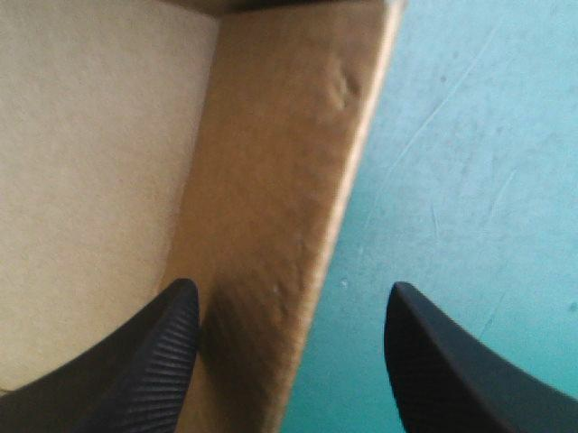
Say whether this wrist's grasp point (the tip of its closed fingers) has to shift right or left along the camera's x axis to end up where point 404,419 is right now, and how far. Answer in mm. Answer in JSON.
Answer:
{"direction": "right", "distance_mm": 26}

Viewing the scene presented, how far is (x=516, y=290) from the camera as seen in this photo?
19.6 cm

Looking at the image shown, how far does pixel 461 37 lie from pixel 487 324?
0.123 meters

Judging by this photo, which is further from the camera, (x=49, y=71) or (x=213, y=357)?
(x=49, y=71)

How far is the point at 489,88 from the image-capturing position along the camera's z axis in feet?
0.576

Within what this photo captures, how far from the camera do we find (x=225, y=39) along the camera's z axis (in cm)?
15.5

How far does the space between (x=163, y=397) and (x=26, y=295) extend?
0.115 m

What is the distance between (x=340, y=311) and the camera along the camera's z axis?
19.6 cm

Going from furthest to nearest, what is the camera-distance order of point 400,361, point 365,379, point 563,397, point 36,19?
point 365,379 > point 36,19 > point 400,361 > point 563,397

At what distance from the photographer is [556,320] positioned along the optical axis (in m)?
0.200

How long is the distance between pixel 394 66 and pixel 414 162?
0.039 m

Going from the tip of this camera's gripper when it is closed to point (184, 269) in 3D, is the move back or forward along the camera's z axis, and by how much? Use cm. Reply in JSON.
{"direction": "forward", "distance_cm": 3.5}

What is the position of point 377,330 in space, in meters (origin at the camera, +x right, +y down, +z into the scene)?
(0.039, 0.060, 0.198)

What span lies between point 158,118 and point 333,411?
15.1 cm

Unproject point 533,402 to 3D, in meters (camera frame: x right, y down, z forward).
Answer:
(0.037, 0.031, 0.068)

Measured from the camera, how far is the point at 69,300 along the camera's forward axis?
0.180m

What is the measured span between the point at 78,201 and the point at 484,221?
164 mm

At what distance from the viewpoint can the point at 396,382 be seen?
0.363 ft

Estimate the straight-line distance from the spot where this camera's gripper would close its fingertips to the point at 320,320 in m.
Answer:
0.078

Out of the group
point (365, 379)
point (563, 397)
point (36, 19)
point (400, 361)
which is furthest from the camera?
point (365, 379)

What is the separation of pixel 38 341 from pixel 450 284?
0.173 metres

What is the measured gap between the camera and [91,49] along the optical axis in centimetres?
16.1

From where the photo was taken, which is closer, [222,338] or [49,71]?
[222,338]

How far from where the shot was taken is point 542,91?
0.177 metres

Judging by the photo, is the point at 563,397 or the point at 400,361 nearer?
the point at 563,397

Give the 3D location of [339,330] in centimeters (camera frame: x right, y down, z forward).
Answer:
(2.3, 6.0, 19.7)

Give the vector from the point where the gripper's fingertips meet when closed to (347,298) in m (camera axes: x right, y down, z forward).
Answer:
(0.024, 0.013, 0.072)
